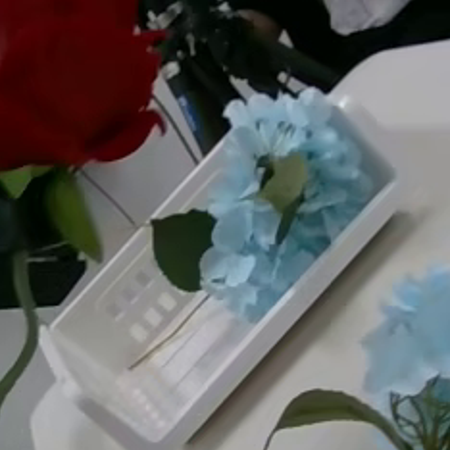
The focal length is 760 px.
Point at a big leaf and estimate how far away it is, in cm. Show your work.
Position in the image: (177, 249)
Endpoints: (183, 214), (183, 289)
Apparent size = 289 - 214 = 75 px
Real size ≈ 7.6 cm
Depth = focal length · real size / apparent size = 760 · 7.6 / 75 = 77.0 cm
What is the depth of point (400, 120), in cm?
85.8
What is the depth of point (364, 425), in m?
0.538
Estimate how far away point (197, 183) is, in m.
0.885
